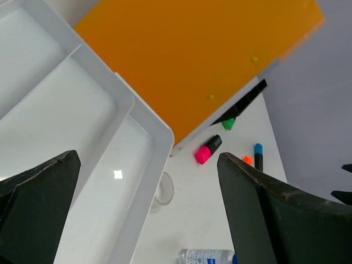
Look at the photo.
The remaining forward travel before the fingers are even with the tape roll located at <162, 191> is 3.7 inches.
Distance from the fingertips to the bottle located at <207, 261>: 10.5 inches.
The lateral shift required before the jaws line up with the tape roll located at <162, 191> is 0.6 inches right.
